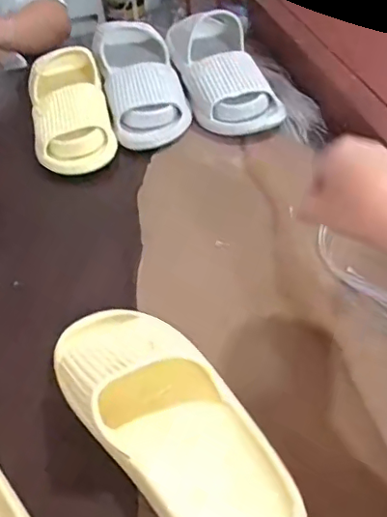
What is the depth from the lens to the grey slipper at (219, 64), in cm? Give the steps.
Edge pixels: (189, 15), (251, 135)
Real size parallel to the image plane ≈ 20.2 cm
Size in the image = √((251 - 189)² + (135 - 15)²) = 135 px
Focal length ≈ 540 px
Distance = focal length · real size / size in the image = 540 · 20.2 / 135 = 80.8 cm
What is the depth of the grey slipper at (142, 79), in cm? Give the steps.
Edge pixels: (124, 21), (159, 148)
Real size parallel to the image plane ≈ 19.5 cm
Size in the image = √((159 - 124)² + (148 - 21)²) = 132 px
Distance = focal length · real size / size in the image = 540 · 19.5 / 132 = 79.8 cm
